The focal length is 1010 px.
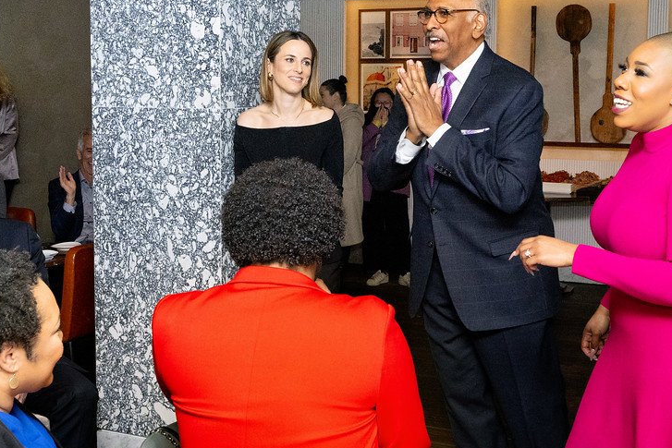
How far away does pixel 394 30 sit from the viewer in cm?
990

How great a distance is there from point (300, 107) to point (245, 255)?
1.97 meters

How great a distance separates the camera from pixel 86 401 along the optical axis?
12.7 feet

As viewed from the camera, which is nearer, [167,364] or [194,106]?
[167,364]

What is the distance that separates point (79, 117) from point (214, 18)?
6.43 meters

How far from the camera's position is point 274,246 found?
2227mm

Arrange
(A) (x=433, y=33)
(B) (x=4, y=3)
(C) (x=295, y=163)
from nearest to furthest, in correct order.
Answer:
(C) (x=295, y=163) → (A) (x=433, y=33) → (B) (x=4, y=3)

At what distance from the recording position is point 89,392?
3903 millimetres

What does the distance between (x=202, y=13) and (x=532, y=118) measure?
4.82ft

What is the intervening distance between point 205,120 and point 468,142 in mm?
1316

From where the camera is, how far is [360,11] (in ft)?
33.0

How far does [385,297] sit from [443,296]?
15.0 ft

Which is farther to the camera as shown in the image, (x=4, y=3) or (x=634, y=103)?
(x=4, y=3)

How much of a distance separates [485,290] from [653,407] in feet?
2.35

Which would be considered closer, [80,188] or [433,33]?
[433,33]

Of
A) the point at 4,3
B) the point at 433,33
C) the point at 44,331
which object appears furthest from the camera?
the point at 4,3

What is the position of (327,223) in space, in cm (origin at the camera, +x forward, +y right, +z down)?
(228, -2, 0)

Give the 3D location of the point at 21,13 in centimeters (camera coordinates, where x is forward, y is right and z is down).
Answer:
(1018, -323, -217)

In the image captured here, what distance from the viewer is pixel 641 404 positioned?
9.19ft

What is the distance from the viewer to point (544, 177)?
892 centimetres

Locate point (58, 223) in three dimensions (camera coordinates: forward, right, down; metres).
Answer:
(5.98, -1.67, -0.01)

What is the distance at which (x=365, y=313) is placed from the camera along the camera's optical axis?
2044mm

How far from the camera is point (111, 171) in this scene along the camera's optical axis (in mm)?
4283
